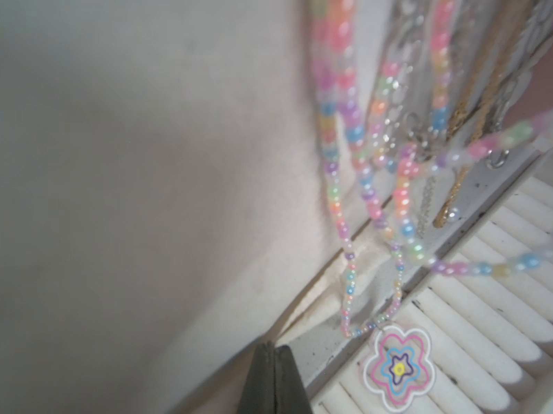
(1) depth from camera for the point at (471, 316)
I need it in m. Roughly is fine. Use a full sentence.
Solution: The point at (471, 316) lies at roughly 0.18 metres from the camera.
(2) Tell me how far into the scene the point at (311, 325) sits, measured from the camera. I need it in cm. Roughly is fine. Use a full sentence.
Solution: Relative to the camera, the point at (311, 325) sits at a depth of 10 centimetres.
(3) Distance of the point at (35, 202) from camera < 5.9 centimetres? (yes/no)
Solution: Yes
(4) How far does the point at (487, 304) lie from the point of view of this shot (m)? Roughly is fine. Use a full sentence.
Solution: Relative to the camera, the point at (487, 304) sits at a depth of 0.18 metres.
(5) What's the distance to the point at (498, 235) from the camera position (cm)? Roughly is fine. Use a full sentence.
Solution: The z-distance from the camera to the point at (498, 235) is 20 centimetres.
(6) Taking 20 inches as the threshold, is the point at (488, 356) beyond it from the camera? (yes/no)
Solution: No
